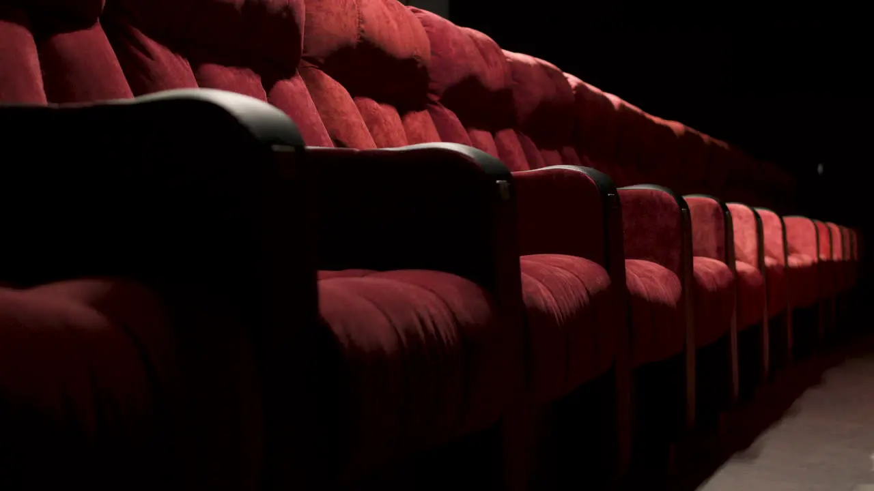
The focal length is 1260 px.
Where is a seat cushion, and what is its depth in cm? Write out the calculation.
Position in the image: (412, 361)
Edges: (406, 270), (417, 450)
Span in the image = √((417 - 406)² + (450 - 270)²) = 180 px
Actual span ≈ 24.0 cm
Distance from the camera = focal length · actual span / span in the image = 1260 · 24.0 / 180 = 168.0 cm
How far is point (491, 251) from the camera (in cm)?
179.2
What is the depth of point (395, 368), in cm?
163.5
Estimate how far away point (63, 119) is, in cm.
157.7
